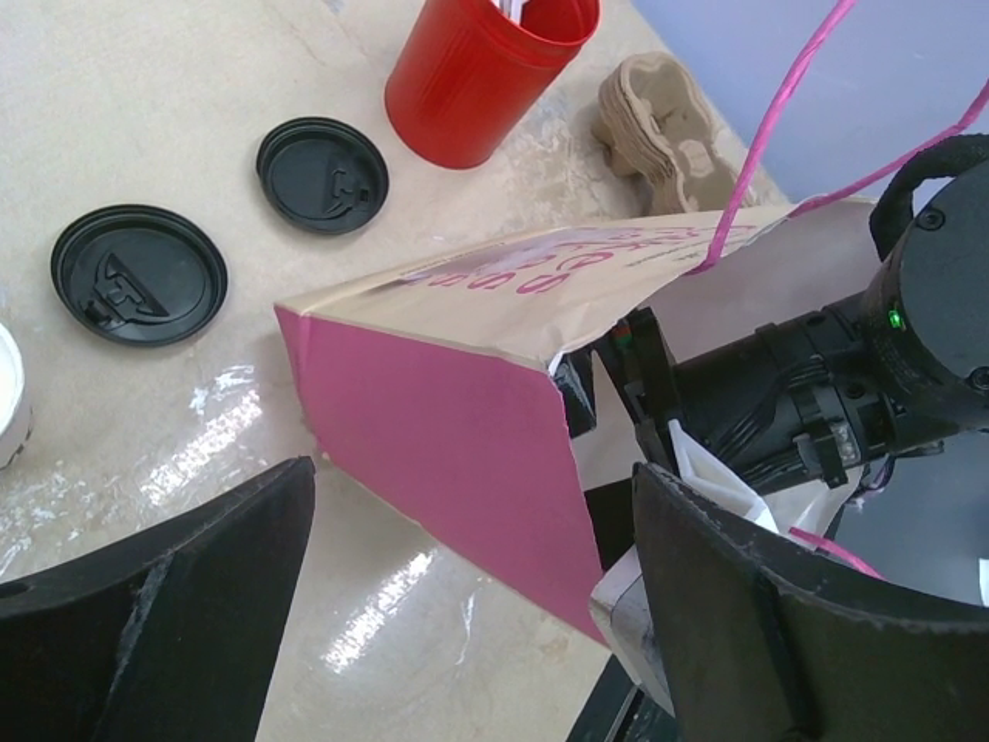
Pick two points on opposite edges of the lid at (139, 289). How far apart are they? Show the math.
True span ~ 8.7 cm
Edge pixels: (139, 206), (139, 343)
Span in the image = 343 - 206 = 137 px
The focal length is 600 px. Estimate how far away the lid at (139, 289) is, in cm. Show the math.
Depth = focal length * true span / span in the image = 600 * 8.7 / 137 = 38.1 cm
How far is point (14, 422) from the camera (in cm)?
26.9
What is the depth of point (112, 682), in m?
0.07
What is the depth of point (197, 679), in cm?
9.0
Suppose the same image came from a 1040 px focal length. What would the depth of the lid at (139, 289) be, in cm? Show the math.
Depth = focal length * true span / span in the image = 1040 * 8.7 / 137 = 66.0 cm
